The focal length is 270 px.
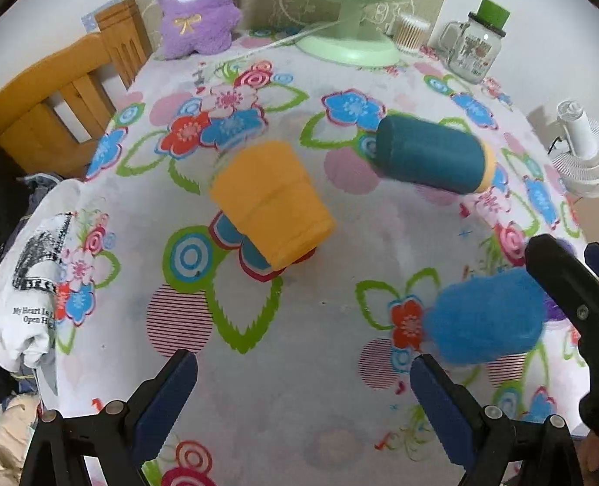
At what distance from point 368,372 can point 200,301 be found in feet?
0.453

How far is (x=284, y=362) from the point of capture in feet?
0.576

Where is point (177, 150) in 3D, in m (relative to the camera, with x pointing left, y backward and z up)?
(0.127, -0.251, 0.102)

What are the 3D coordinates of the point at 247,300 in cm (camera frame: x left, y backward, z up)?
(3.9, -19.3, -4.2)

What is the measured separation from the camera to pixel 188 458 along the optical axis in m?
0.139

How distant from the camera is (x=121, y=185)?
0.233m

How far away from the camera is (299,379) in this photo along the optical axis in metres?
0.171

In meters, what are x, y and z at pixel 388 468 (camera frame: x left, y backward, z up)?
(-0.069, -0.141, -0.171)

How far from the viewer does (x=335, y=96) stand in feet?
0.963

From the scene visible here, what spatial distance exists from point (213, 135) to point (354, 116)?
6.14 inches

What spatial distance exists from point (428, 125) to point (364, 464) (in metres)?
0.291

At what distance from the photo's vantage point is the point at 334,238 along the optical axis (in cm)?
21.5

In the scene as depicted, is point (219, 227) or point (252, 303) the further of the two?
point (219, 227)

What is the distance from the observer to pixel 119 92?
1.425 ft

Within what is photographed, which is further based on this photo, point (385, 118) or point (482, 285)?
point (385, 118)

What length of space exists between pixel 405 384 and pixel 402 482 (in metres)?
0.089

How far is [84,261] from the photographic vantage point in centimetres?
19.8

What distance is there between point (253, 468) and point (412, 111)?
0.409 meters

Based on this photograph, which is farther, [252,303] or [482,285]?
[252,303]

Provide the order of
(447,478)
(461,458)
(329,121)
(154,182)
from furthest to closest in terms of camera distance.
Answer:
(329,121)
(154,182)
(447,478)
(461,458)

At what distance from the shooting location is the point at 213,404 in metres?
0.160

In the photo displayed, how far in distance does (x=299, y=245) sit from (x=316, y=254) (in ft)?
0.163

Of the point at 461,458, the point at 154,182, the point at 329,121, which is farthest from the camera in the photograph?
the point at 329,121
